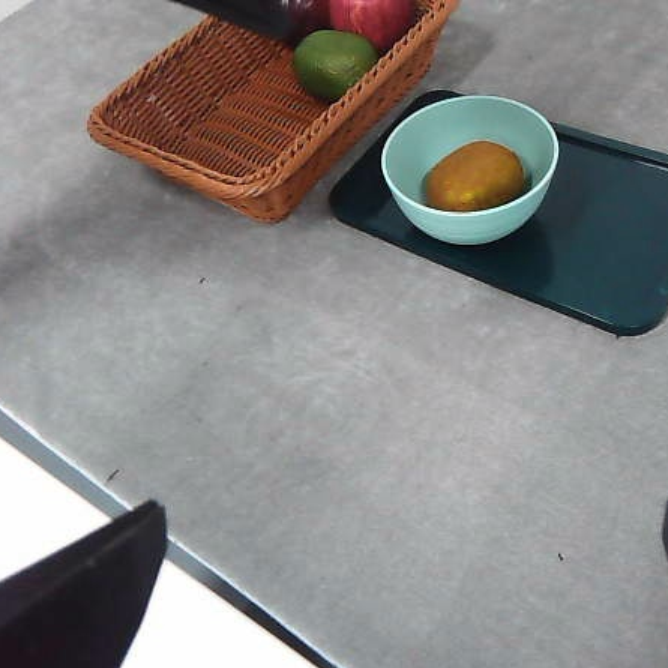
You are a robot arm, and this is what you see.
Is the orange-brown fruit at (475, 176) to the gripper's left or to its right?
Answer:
Right.
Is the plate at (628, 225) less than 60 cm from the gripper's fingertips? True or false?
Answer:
True.
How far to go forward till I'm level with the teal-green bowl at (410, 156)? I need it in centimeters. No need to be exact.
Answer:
41 cm ahead.
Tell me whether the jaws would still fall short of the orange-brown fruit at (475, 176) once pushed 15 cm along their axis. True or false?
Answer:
True.
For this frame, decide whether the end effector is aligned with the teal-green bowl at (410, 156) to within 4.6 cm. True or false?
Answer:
True.
